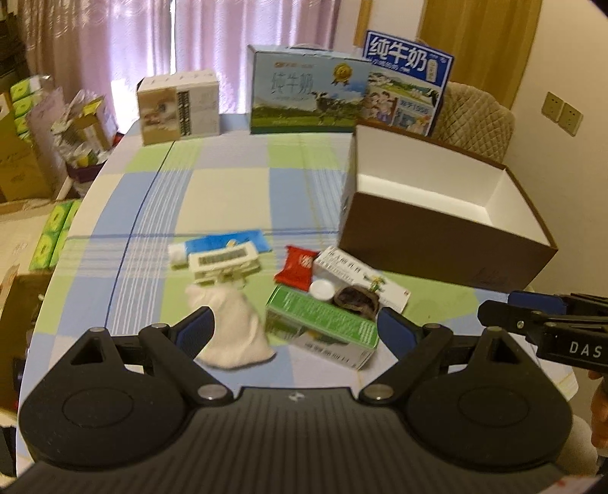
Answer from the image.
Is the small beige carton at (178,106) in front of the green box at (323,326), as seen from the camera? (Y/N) N
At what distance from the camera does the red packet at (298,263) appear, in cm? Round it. 36 centimeters
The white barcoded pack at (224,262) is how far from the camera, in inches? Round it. 13 inches
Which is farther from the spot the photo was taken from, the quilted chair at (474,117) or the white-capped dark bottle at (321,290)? the quilted chair
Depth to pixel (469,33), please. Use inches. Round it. 22 inches
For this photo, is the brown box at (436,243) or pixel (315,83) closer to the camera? the brown box at (436,243)
